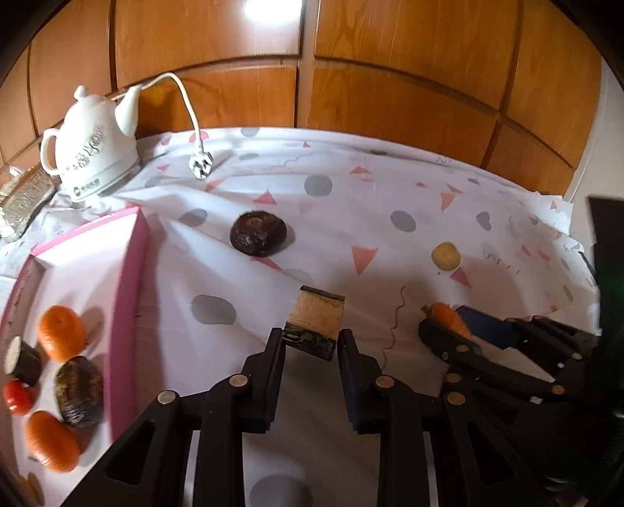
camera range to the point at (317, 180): 25.4 cm
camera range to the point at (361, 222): 23.3 cm
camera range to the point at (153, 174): 27.7 cm
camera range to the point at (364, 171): 31.1 cm
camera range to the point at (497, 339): 12.2 cm
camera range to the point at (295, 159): 31.3 cm
